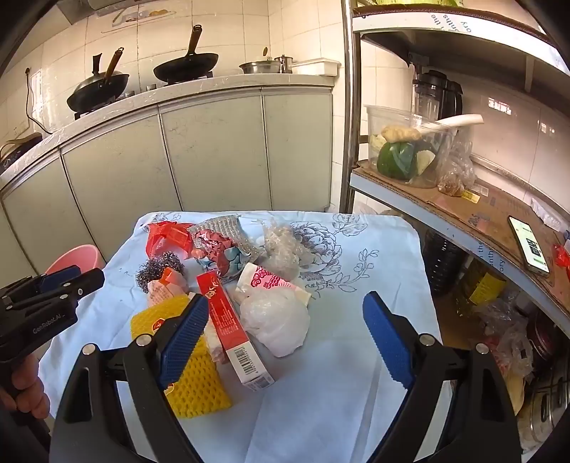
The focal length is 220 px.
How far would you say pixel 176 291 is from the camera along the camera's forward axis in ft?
0.709

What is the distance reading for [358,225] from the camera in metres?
0.328

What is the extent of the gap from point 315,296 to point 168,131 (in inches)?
27.83

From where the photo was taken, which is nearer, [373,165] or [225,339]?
[225,339]

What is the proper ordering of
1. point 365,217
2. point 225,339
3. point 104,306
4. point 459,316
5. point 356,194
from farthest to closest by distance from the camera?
point 356,194, point 459,316, point 365,217, point 104,306, point 225,339

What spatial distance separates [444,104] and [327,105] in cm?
62.5

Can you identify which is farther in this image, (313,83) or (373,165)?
(313,83)

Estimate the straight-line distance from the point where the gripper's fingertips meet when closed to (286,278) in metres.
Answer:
0.136

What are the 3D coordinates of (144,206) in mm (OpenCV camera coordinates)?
(-520, -106, 684)

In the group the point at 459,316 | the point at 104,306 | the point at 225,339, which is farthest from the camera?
the point at 459,316

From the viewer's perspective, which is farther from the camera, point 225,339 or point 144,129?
point 144,129

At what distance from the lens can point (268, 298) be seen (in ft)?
0.594

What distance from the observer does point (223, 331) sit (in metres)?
0.179

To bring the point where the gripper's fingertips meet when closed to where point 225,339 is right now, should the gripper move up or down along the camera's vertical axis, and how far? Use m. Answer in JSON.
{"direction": "down", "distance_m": 0.055}

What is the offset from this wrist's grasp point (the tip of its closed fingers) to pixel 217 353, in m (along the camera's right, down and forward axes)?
(-0.060, 0.066, 0.035)

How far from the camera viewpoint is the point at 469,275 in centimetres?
52.7

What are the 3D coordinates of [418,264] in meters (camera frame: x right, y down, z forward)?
(0.187, 0.040, 0.267)

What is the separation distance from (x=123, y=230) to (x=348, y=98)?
853 millimetres

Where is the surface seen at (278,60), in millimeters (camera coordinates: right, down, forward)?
(-37, -949, 908)

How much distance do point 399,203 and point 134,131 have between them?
2.624 feet

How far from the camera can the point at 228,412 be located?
14.5 centimetres

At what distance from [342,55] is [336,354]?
109.2cm

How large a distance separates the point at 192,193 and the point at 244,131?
31.5 cm

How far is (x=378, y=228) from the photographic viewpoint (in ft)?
1.055

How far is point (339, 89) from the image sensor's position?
0.843 metres

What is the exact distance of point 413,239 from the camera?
0.295 metres

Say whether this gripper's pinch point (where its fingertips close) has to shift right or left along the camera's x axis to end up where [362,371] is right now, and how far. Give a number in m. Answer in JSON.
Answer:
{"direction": "right", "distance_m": 0.074}
